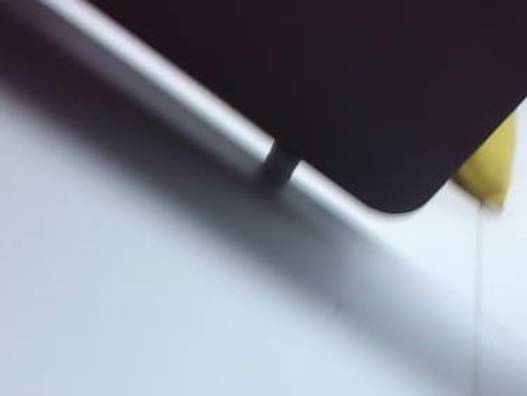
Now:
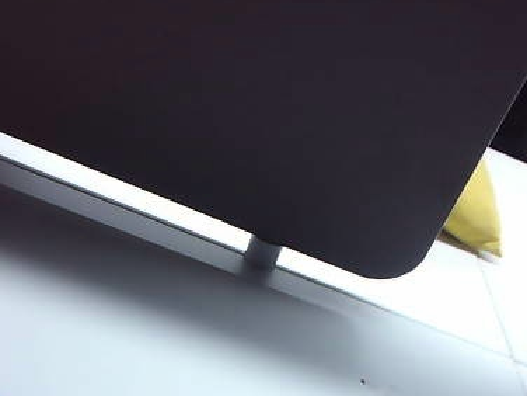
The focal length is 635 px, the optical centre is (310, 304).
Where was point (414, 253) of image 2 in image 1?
[416, 201]
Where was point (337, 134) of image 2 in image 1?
[374, 75]
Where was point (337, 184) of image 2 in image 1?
[362, 121]
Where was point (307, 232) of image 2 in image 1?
[330, 152]
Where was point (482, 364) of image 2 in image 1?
[449, 313]
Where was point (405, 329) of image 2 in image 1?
[390, 265]
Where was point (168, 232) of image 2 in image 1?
[198, 122]
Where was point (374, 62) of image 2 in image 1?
[426, 17]
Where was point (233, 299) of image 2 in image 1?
[242, 204]
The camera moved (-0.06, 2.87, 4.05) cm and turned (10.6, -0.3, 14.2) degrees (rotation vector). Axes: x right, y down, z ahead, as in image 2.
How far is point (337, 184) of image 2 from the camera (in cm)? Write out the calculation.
In image 1: (362, 121)
Lens distortion: small
With the camera's turn undone = (362, 121) rotated by (-10.6, 0.3, -14.2) degrees = (333, 235)
Shift in y = 235 - 184 = 51 px
Pixels from centre = 235 - 304 = -69 px
Depth = (focal length × move down - pixels from centre × move ahead) / shift = (635 × 2.87 - (-69) × 4.05) / 51 = (1822.45 - (-279.45)) / 51 = 2101.9 / 51 = 41.2 cm
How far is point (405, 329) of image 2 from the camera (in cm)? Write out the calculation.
In image 1: (390, 265)
Lens distortion: small
With the camera's turn undone = (390, 265) rotated by (-10.6, 0.3, -14.2) degrees = (396, 363)
Shift in y = 363 - 329 = 34 px
Pixels from centre = 363 - 304 = 59 px
Depth = (focal length × move down - pixels from centre × move ahead) / shift = (635 × 2.87 - 59 × 4.05) / 34 = (1822.45 - 238.95) / 34 = 1583.5 / 34 = 46.6 cm
